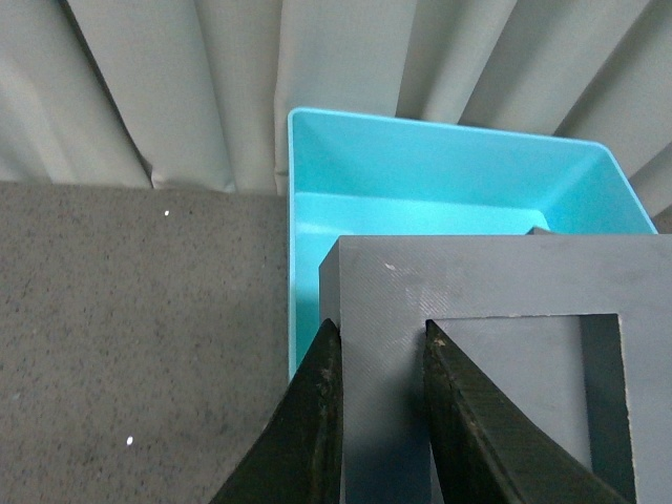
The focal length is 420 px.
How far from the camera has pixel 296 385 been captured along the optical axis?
0.076m

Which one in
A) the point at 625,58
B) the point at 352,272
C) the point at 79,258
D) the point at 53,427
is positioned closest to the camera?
the point at 352,272

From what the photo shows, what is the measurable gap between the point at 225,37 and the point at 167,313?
21.9 cm

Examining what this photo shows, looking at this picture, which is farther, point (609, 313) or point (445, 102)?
point (445, 102)

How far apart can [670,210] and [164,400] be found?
613 millimetres

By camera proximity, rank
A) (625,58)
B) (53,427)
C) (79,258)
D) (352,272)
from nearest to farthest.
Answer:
(352,272)
(53,427)
(79,258)
(625,58)

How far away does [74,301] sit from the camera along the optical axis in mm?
334

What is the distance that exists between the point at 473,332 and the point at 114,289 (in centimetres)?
32.7

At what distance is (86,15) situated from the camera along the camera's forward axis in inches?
9.55

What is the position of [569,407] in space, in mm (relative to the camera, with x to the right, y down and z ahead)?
(60, 38, 106)

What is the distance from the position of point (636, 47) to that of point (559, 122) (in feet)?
0.276

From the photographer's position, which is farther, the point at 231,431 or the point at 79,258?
the point at 79,258

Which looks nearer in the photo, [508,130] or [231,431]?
[231,431]

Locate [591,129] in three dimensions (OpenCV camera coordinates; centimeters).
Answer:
(27.5, -13.8, 44.5)

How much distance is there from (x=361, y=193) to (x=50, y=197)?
0.970 ft

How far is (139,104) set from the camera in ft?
0.991

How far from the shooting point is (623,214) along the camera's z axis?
0.394m

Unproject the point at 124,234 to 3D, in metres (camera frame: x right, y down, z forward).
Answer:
(-0.190, -0.021, 0.376)

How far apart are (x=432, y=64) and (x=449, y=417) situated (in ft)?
1.098

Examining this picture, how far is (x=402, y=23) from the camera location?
289 mm

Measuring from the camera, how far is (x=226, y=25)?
297 mm

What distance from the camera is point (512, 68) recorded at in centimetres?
36.7

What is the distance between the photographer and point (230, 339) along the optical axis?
1.124 ft
